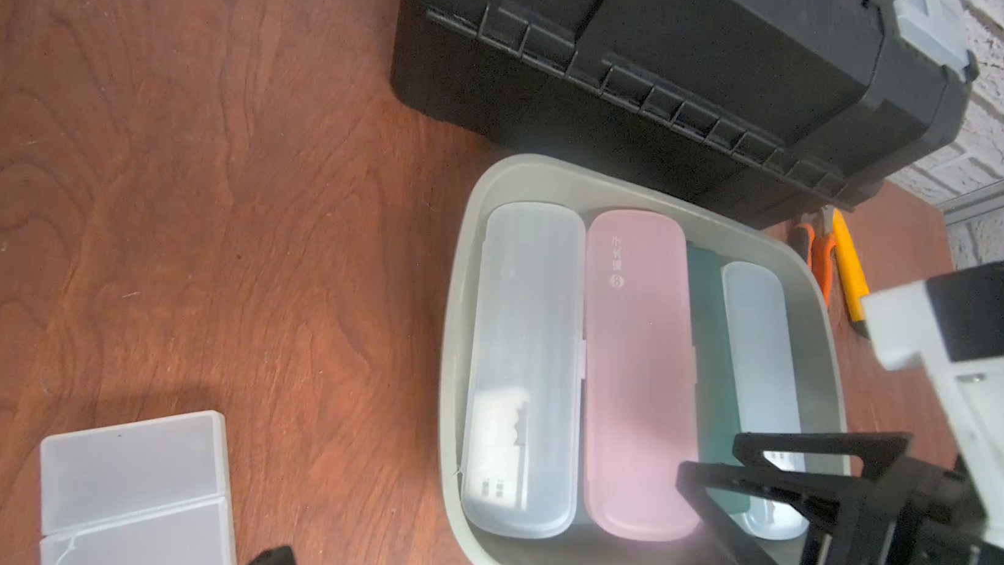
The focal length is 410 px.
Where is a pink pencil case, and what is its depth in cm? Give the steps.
Position in the image: (640, 354)
Opposite edges: (641, 210), (641, 540)
Span in the image = 540 − 210 = 330 px
Actual span ≈ 22.3 cm
Depth = focal length × actual span / span in the image = 410 × 22.3 / 330 = 27.7 cm
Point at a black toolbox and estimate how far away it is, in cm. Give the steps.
Position in the image: (722, 75)
Opposite edges: (393, 87), (969, 87)
Span in the image = 969 − 393 = 576 px
Actual span ≈ 40.5 cm
Depth = focal length × actual span / span in the image = 410 × 40.5 / 576 = 28.8 cm
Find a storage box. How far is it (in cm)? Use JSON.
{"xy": [583, 561], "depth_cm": 25.1}
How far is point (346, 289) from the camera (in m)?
0.280
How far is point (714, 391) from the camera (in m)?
0.324
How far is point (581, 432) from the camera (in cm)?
28.2
